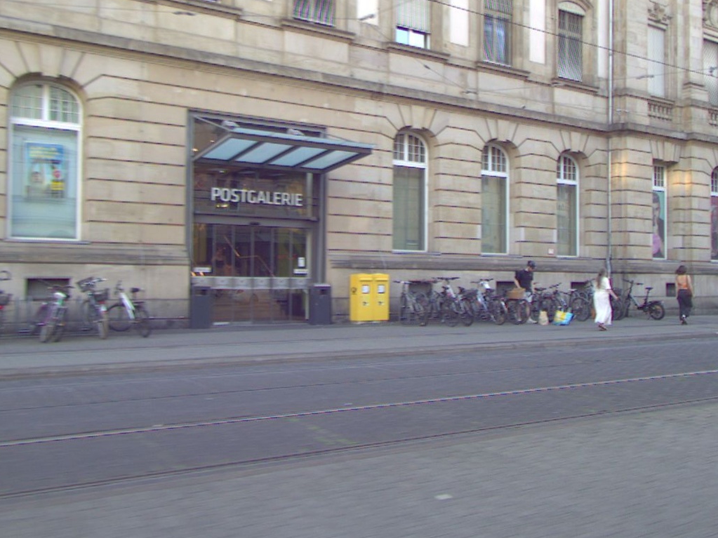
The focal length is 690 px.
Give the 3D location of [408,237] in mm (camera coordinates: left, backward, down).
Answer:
(-1482, -21149, -922)

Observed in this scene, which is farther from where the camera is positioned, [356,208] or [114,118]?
[356,208]

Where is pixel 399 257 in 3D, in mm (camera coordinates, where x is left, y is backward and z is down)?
(-1134, -19939, -338)

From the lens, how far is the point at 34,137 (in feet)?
50.1

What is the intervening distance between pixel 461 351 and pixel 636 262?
14.6 m

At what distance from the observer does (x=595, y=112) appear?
81.2ft

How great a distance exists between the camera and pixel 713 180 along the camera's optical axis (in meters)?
28.0

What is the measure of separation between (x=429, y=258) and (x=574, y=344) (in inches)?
274

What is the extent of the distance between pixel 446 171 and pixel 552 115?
189 inches

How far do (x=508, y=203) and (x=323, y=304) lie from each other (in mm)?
8000

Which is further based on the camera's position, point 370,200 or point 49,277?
point 370,200

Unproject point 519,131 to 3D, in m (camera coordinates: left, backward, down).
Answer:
(-5.18, -22.66, -4.29)

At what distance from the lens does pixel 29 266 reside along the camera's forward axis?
1442 cm

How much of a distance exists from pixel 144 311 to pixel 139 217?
284 centimetres

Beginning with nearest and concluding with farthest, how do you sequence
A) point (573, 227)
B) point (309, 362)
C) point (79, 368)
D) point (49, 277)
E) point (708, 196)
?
point (79, 368), point (309, 362), point (49, 277), point (573, 227), point (708, 196)

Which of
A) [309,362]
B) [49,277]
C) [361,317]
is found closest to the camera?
[309,362]

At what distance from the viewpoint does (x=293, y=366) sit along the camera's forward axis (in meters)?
10.4

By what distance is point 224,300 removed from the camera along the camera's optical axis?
22.3 m

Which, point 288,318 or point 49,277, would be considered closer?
point 49,277

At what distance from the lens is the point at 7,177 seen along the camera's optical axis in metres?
15.0

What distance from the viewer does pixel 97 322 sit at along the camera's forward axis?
13966mm

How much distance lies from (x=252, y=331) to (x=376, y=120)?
7723 mm

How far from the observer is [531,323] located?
60.8 ft
